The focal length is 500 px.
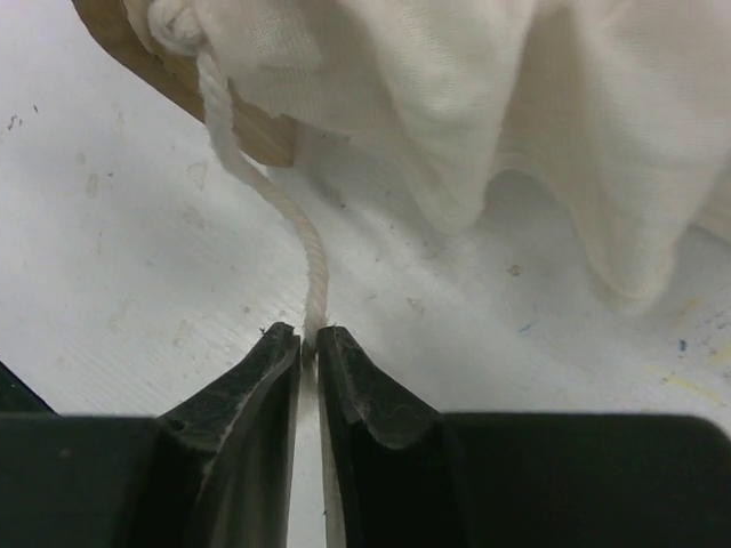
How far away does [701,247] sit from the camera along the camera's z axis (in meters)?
0.212

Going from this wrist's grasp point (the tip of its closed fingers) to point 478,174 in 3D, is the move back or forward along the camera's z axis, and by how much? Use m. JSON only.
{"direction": "back", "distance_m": 0.029}

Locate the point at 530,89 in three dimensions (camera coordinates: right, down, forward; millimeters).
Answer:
(35, -39, 109)

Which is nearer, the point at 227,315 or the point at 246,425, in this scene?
the point at 246,425

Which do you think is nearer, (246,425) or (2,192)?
(246,425)

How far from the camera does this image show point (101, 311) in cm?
24.1

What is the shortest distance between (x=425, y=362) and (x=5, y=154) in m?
0.246

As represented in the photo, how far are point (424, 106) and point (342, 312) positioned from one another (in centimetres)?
13.8

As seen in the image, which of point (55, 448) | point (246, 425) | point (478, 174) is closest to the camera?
point (55, 448)

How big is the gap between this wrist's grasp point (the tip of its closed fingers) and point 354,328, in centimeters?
8.0

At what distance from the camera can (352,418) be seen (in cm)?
7.7

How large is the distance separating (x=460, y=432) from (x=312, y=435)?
20.7 centimetres

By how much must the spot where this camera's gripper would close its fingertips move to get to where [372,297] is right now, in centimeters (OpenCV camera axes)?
(2.1, -0.7, 7.8)

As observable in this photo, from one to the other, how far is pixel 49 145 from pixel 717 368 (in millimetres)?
327

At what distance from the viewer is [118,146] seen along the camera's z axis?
0.242 meters

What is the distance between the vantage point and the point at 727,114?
92 millimetres

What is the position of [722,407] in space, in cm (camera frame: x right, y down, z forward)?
(14.1, 5.3, 21.0)

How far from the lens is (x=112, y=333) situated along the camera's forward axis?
24.0 centimetres

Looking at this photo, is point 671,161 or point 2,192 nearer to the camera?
point 671,161

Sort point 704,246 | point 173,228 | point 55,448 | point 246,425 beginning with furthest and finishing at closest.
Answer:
point 173,228
point 704,246
point 246,425
point 55,448

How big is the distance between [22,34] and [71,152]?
0.243 feet

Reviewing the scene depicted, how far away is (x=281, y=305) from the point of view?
231 millimetres

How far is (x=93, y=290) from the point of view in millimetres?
242

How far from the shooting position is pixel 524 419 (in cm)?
3.5

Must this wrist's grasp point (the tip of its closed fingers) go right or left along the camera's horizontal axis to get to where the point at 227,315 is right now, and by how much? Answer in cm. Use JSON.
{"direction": "left", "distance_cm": 4.9}

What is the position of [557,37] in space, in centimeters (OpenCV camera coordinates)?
(3.6, -4.4, 9.5)

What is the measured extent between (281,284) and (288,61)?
13.6 centimetres
